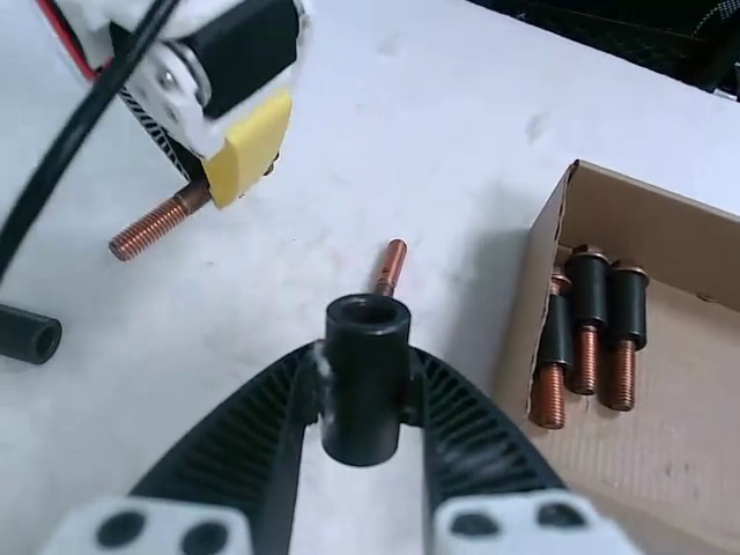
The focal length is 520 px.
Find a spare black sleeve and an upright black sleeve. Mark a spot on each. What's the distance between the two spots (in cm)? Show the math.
Spare black sleeve: pixel (29, 334), depth ≈ 19.0 cm
Upright black sleeve: pixel (365, 348), depth ≈ 11.0 cm
Offset in the image plane ≈ 12.4 cm
Depth offset = 19.0 − 11.0 = 8.0 cm
Distance = √(offset in the image plane² + depth offset²) = √(12.4² + 8.0²) = 14.8 cm
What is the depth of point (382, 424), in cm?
11.9
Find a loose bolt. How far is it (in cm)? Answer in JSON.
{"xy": [392, 265], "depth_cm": 24.1}
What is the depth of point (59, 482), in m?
0.177
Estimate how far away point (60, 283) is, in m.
0.219
